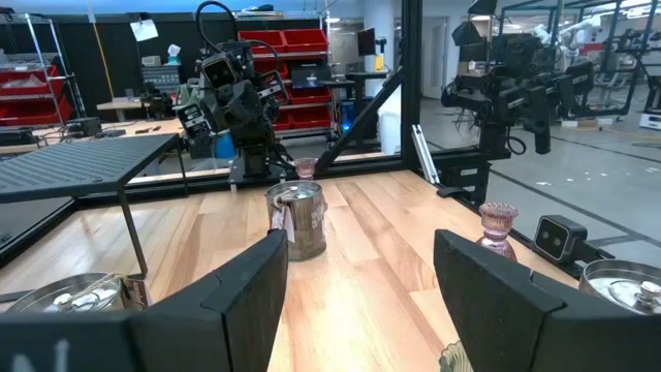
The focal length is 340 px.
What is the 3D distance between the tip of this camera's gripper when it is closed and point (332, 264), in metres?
0.35

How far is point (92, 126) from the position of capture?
1.93m

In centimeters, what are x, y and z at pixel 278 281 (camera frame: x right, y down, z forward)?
(-1.5, 2.5, 9.1)

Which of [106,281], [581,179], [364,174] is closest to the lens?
[106,281]

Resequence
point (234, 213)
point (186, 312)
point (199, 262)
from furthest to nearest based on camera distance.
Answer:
point (234, 213), point (199, 262), point (186, 312)

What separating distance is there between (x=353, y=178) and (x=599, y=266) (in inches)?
21.57

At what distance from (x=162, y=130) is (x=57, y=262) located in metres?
1.65

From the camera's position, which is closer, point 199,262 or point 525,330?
point 525,330

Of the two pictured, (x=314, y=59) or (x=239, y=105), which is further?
(x=314, y=59)

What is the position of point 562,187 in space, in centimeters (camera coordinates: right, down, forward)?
(193.2, -1.7, 279.5)

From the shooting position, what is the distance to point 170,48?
4.17m

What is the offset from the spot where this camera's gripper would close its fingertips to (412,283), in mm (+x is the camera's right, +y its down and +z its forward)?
(84, 93, 287)

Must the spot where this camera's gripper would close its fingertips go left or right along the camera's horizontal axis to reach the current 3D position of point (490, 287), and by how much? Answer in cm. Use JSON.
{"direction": "right", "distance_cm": 2.5}

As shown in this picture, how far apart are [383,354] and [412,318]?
0.06 metres

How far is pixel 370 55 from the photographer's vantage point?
175.31 inches

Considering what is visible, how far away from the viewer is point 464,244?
9.2cm

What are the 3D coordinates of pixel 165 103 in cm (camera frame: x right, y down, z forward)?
(-141.0, -72.1, 279.8)

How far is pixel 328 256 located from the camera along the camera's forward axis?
0.46 m

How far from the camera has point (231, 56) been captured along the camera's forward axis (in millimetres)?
555

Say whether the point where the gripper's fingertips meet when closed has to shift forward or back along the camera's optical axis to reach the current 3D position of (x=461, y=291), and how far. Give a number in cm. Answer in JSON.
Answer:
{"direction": "back", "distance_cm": 2.1}

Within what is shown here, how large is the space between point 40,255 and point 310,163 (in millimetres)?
483

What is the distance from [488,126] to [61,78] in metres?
4.61

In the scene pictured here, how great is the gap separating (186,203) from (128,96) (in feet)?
13.97

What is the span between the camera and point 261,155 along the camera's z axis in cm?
74.2

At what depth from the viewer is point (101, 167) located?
17.31 inches

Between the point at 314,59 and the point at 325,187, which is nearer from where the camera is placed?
the point at 325,187

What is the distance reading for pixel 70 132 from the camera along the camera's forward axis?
1879mm
